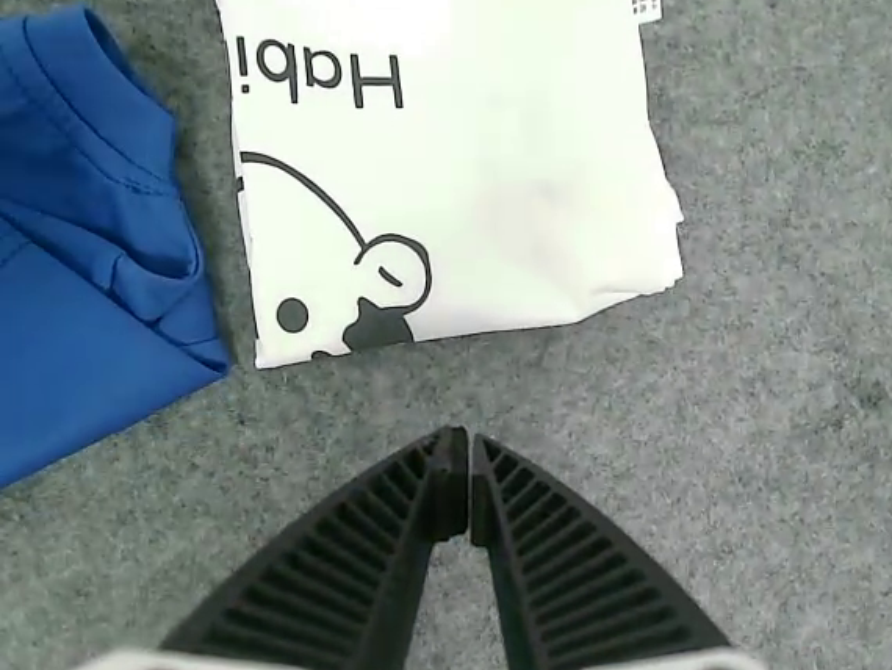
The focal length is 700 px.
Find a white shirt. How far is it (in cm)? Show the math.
Location: (456, 146)
Endpoints: (235, 164), (648, 117)
Apparent size = √((648 - 235)² + (164 - 117)²) = 416 px
Actual size ≈ 13.8 cm
Depth = focal length · actual size / apparent size = 700 · 13.8 / 416 = 23.2 cm
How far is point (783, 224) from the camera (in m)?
0.284
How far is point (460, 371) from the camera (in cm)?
25.2
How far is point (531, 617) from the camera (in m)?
0.087
